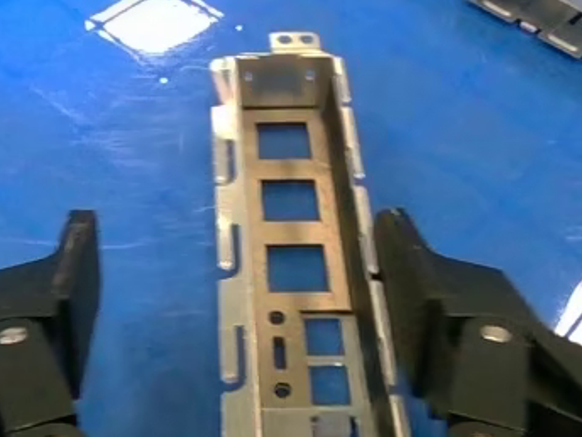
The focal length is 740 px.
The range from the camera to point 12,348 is 109 mm.
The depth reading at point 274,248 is 191 mm.
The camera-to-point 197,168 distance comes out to 204 mm.
